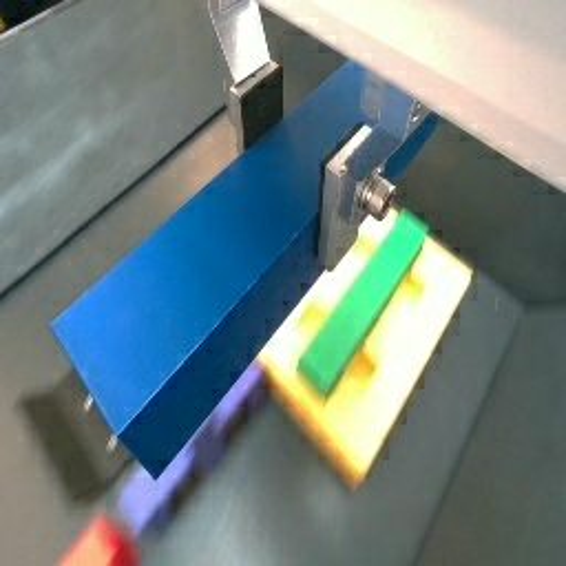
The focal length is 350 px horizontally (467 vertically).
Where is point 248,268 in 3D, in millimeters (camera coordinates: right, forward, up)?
(-9, 110, 3)

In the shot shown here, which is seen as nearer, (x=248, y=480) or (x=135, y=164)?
(x=248, y=480)

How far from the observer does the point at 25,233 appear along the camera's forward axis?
477 mm

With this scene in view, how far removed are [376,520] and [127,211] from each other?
46.5cm

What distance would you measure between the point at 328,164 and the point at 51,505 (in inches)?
16.30

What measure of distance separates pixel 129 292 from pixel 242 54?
7.3 cm

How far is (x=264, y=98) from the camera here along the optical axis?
131 mm

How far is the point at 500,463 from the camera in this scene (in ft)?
1.14

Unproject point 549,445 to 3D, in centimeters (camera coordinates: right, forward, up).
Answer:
(26.2, 32.8, -11.7)

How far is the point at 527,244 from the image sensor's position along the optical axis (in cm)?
41.1

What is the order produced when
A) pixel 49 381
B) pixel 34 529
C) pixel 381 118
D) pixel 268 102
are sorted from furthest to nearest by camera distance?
1. pixel 49 381
2. pixel 34 529
3. pixel 268 102
4. pixel 381 118

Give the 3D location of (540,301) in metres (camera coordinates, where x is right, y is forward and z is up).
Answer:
(0.337, 0.436, -0.018)

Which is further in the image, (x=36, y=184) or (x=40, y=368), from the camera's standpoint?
(x=36, y=184)

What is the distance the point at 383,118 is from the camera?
10.1 cm

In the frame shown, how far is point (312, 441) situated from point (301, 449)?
15 millimetres

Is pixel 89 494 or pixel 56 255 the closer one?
pixel 89 494

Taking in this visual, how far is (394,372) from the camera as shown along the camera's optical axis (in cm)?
36.5

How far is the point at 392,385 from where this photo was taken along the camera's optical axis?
0.36 meters

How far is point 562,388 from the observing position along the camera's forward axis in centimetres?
35.5

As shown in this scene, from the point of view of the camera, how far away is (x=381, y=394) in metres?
0.36

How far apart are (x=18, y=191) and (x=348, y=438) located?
0.49 metres

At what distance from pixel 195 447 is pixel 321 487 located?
5.67 inches

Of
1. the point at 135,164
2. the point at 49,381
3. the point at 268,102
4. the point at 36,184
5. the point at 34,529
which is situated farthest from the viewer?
the point at 135,164
